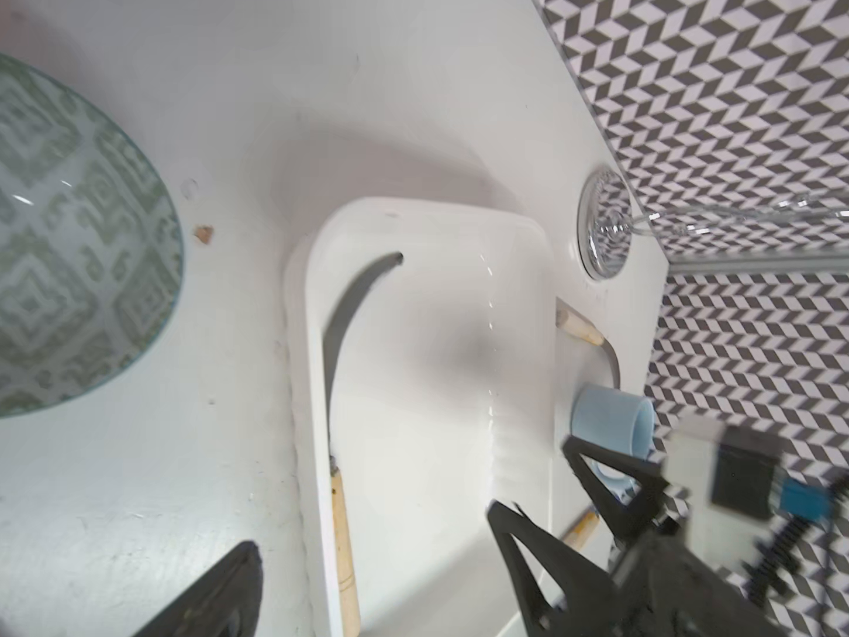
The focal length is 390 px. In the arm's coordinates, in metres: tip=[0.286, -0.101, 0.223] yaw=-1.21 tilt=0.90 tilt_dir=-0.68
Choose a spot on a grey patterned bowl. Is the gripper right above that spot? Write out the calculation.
Grey patterned bowl: at (11, 231)
Going straight down, the gripper lands at: (181, 401)
Offset right in the image ≈ -0.064 m
Offset up in the image ≈ 0.084 m
Image right, in the arm's axes = (cos(yaw), sin(yaw)) = (cos(-1.21), sin(-1.21)) = (0.353, -0.936)
Image up, in the arm's axes = (-sin(yaw), cos(yaw)) = (0.936, 0.353)
Move = offset right × image right + offset up × image up = -0.064 × (0.353, -0.936) + 0.084 × (0.936, 0.353) = (0.056, 0.090) m
Goal = tip + move = (0.286, -0.101) + (0.056, 0.090) = (0.342, -0.011) m
Distance to move = √(0.056² + 0.090²) = 0.106 m
Lined up (within 0.02 m)? 0.106 ≥ 0.02, so no
